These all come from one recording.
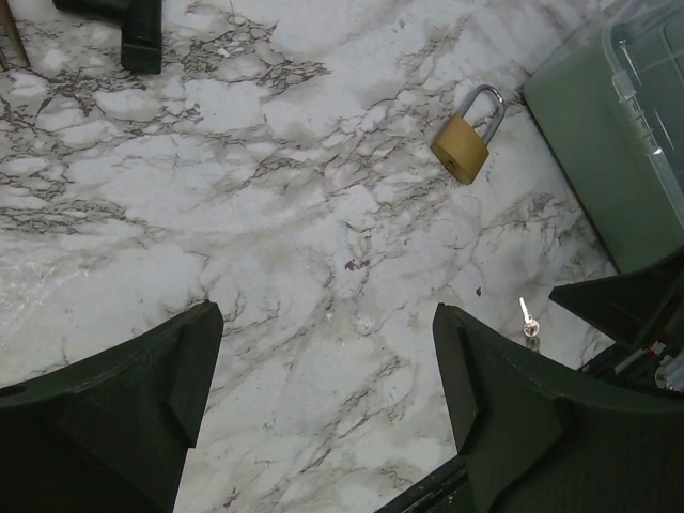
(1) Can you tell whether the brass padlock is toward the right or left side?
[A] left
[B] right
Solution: B
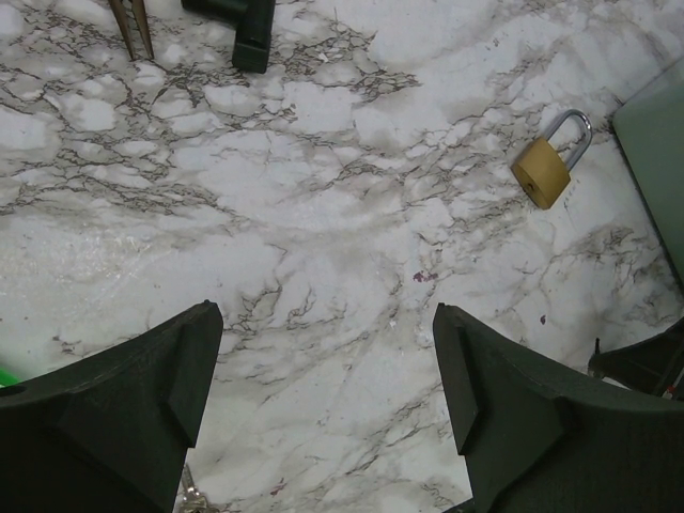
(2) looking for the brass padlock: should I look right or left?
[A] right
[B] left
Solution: A
